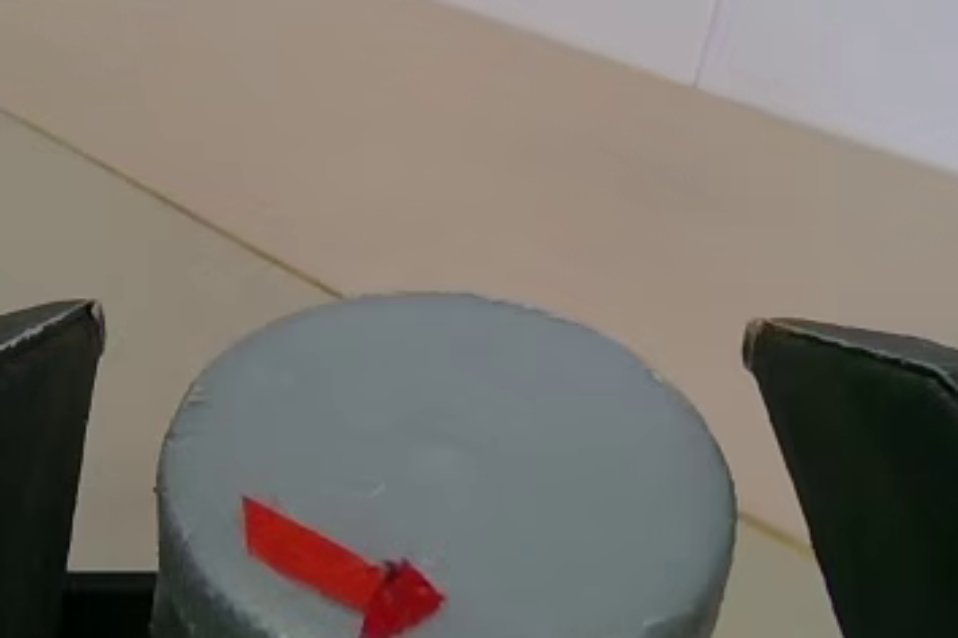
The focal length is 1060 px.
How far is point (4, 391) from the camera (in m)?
0.077
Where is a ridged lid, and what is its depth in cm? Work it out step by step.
Location: (445, 526)
Endpoints: (160, 531), (733, 531)
Size in the image = 733 - 160 = 573 px
Real size ≈ 4.3 cm
Distance from the camera = focal length × real size / size in the image = 1060 × 4.3 / 573 = 8.0 cm
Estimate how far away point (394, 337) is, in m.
0.096
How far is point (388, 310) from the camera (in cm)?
10.0
